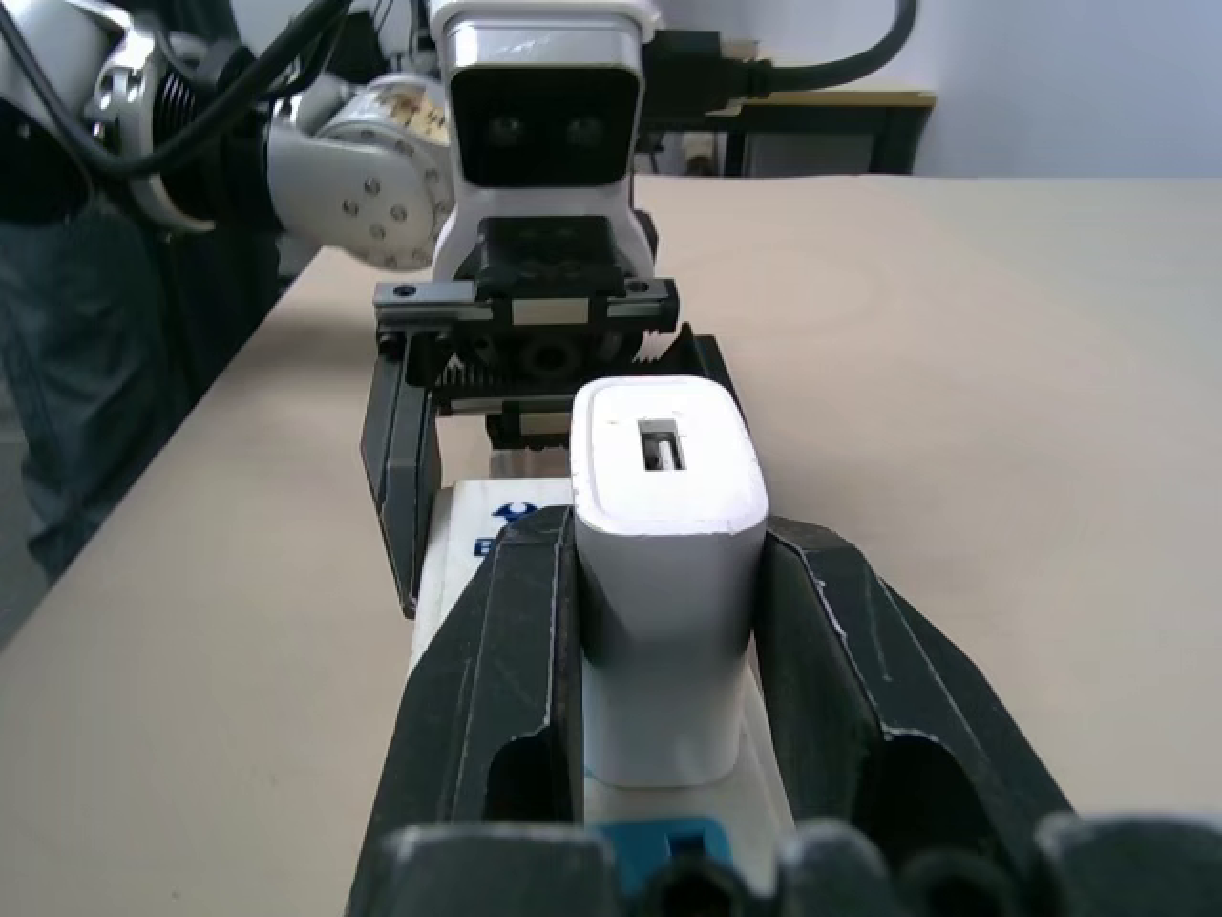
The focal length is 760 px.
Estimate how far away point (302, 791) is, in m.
0.145
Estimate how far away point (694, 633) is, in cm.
9.0
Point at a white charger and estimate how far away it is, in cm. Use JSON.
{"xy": [669, 482], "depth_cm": 8.9}
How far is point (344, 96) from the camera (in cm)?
26.8
